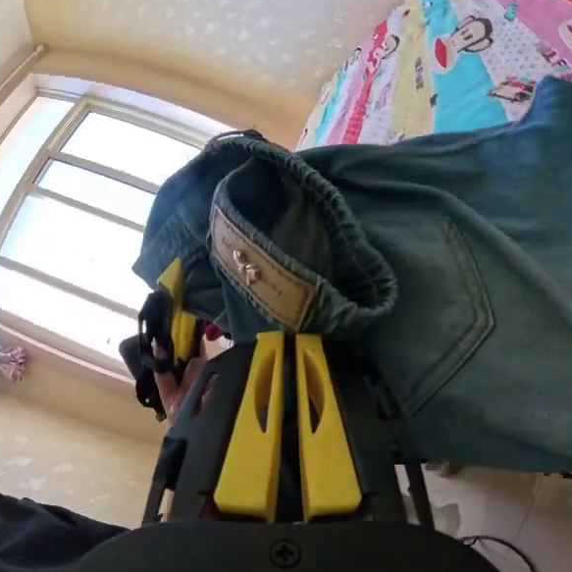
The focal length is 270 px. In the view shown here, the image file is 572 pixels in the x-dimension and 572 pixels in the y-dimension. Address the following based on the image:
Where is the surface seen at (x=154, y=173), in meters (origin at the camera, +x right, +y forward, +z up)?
(-0.869, 1.681, 0.795)

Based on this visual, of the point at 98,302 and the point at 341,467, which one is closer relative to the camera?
the point at 341,467

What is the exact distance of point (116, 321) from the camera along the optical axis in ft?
4.689

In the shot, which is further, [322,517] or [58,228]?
[58,228]

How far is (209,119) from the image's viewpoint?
1.617 m

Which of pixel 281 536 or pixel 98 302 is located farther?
pixel 98 302

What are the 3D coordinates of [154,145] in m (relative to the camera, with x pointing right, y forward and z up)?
(-0.906, 1.714, 1.031)

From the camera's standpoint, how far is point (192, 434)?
0.066 m

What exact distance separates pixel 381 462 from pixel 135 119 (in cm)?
235.6

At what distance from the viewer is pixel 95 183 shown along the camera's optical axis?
1.540 meters

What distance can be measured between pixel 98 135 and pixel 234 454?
236.1cm

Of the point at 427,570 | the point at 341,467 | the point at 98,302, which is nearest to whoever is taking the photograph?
the point at 427,570

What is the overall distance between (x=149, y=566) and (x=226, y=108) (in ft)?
6.820

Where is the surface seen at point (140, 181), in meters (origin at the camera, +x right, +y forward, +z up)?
(-0.943, 1.630, 0.732)

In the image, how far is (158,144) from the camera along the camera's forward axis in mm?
1725

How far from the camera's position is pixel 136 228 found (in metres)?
1.570

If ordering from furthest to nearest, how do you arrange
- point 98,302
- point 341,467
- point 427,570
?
point 98,302, point 341,467, point 427,570

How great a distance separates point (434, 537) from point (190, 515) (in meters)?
0.055

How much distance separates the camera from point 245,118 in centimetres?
167.0

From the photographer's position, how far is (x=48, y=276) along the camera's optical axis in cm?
134.5

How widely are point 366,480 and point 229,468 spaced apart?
0.116 feet

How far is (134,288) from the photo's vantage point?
1.510m

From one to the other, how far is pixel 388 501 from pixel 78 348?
1778 millimetres
